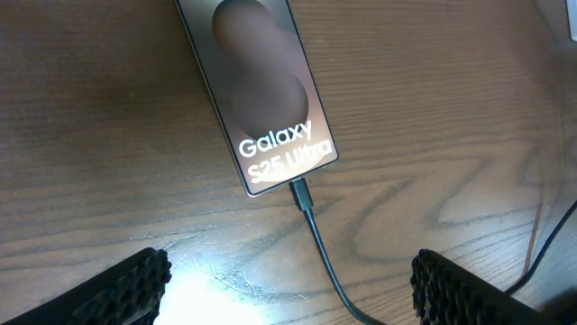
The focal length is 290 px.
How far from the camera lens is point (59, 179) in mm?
170

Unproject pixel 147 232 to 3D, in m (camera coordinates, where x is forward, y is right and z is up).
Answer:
(0.187, -0.092, -0.044)

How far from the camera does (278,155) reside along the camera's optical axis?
0.211 metres

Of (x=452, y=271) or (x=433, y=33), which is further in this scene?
(x=433, y=33)

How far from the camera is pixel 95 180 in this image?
177mm

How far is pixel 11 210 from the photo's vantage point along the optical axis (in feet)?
0.530

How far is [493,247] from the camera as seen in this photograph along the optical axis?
0.313 metres

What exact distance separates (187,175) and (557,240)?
0.437 metres

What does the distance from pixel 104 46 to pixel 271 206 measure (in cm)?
15.1

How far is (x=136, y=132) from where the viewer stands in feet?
0.608

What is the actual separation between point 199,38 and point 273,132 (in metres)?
0.079

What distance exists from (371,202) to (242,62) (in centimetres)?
15.5

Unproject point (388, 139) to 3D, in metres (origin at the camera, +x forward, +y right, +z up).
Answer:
(0.261, 0.087, 0.021)

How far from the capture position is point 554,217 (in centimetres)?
35.4

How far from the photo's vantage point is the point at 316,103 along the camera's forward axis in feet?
0.726

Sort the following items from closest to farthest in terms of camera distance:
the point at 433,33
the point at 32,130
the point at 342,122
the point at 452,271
the point at 452,271
the point at 32,130
the point at 342,122
the point at 433,33

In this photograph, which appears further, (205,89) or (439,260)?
(205,89)

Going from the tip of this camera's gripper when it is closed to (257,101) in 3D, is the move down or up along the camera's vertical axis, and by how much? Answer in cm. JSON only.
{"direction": "up", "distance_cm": 7.7}

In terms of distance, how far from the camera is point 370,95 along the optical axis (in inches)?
10.00

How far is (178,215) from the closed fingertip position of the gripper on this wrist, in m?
0.124

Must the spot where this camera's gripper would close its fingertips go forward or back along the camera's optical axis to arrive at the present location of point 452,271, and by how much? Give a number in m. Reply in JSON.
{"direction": "back", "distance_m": 0.018}

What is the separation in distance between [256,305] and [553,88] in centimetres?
42.4

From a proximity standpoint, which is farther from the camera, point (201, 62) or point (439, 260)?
point (201, 62)

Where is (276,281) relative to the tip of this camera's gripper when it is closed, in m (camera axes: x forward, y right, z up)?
(0.125, -0.010, -0.055)

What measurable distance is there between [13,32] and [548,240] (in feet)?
1.711

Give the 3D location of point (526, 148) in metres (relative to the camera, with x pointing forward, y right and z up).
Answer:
(0.335, 0.272, 0.017)

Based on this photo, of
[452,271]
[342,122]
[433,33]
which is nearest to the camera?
[452,271]
